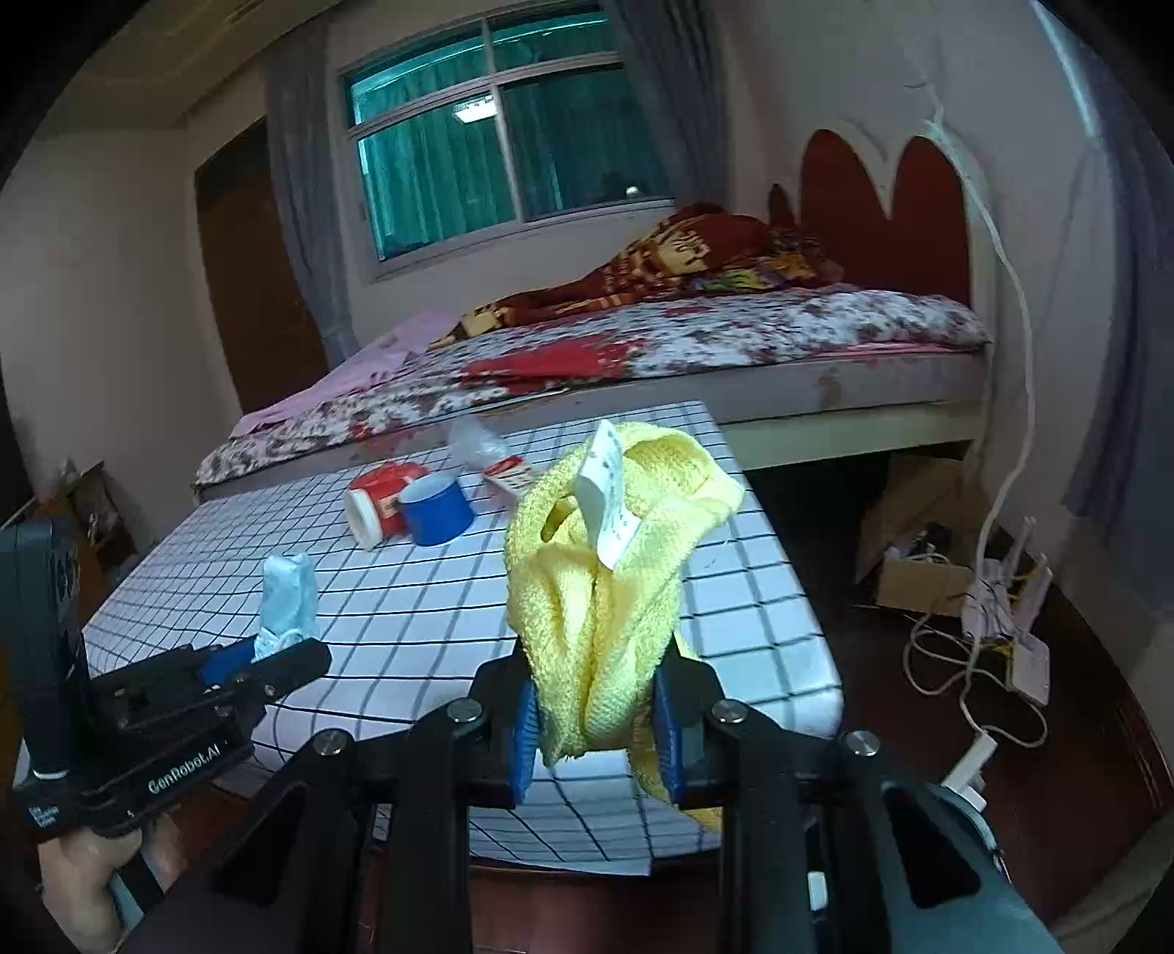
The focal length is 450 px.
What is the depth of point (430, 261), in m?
1.932
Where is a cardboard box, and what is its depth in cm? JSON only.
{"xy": [927, 488], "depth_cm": 82.2}
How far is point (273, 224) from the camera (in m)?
1.630
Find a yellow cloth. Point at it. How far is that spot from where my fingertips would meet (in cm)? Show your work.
Where the fingertips would meet: at (595, 630), depth ~ 12.9 cm
Yellow cloth: at (593, 627), depth ~ 9.9 cm
Forward = object depth - fingertip depth = 9.9 - 12.9 = -3.0 cm
Right of the fingertips ~ -0.1 cm
Down from the fingertips ~ -0.9 cm
Total distance = sqrt(forward**2 + right**2 + down**2) = sqrt((-3.0)**2 + (-0.1)**2 + (-0.9)**2) = 3.1 cm
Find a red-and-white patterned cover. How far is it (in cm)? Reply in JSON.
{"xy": [650, 339], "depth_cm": 74.2}
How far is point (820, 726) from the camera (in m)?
0.211
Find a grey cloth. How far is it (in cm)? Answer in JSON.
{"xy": [299, 223], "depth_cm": 161.1}
